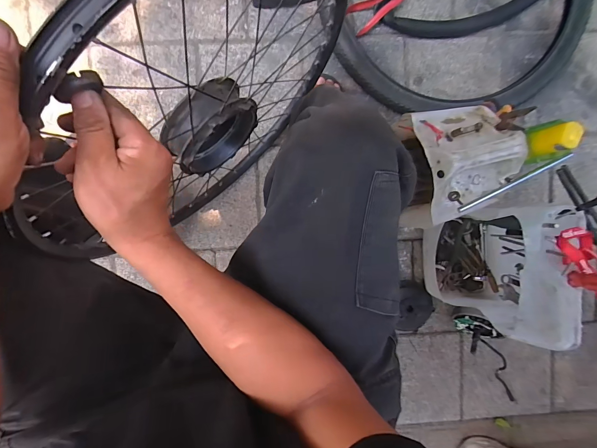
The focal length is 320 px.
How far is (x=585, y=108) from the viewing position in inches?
29.64

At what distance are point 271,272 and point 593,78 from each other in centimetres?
91.8

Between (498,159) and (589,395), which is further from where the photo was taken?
(589,395)

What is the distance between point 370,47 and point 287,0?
0.221m

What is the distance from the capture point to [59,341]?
1.129 ft

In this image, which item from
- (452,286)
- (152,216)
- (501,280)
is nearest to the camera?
(152,216)

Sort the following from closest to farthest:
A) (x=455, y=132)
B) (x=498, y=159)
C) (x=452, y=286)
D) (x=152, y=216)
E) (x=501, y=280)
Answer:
(x=152, y=216)
(x=498, y=159)
(x=455, y=132)
(x=501, y=280)
(x=452, y=286)

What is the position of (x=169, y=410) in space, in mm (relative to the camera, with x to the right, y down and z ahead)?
(-120, 174, 297)

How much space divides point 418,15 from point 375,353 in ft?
2.530

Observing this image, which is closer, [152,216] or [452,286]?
[152,216]

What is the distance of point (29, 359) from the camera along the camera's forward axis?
327mm

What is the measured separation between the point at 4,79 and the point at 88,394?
305 millimetres

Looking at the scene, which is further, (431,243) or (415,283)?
(415,283)

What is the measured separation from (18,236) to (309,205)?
1.003 ft

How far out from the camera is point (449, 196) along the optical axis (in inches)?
21.00

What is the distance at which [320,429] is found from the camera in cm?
26.1

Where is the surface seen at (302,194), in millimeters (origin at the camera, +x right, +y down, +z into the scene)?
(4, -27, 296)

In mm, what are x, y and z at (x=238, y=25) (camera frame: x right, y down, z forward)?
(-141, -468, 750)

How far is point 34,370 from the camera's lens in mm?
327

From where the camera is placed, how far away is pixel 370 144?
11.01 inches

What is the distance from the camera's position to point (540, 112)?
0.766 m

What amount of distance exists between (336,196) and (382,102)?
22.36 inches

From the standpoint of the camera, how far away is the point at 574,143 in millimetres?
448
